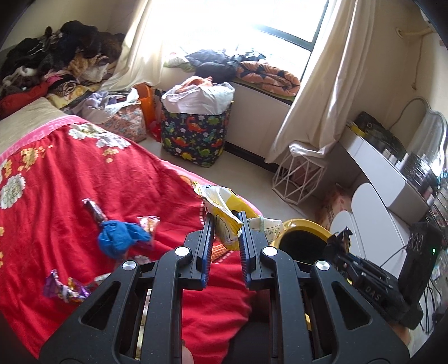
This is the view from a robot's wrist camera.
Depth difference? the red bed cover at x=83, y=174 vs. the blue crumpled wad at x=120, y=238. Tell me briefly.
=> Close to 10 centimeters.
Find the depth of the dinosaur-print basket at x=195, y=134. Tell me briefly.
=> The camera is 115 centimeters from the dinosaur-print basket at x=195, y=134.
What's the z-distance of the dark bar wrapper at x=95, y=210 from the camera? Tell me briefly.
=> It's about 23 centimeters away.
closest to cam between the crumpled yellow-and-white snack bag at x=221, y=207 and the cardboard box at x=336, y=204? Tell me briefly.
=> The crumpled yellow-and-white snack bag is closest.
